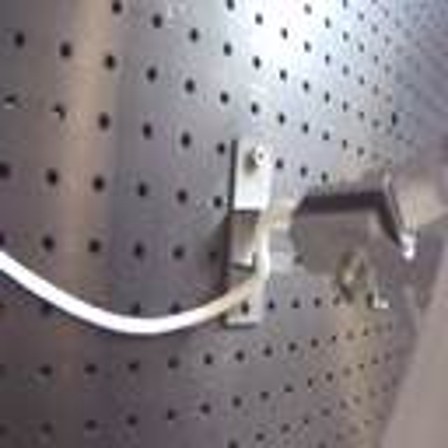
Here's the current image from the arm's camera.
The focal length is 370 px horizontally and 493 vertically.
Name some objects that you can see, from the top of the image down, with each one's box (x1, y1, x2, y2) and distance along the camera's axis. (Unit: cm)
- perforated metal panel: [0, 0, 448, 448]; 18.3 cm
- metal mounting bracket: [224, 140, 273, 326]; 22.7 cm
- white cable: [0, 200, 294, 336]; 20.5 cm

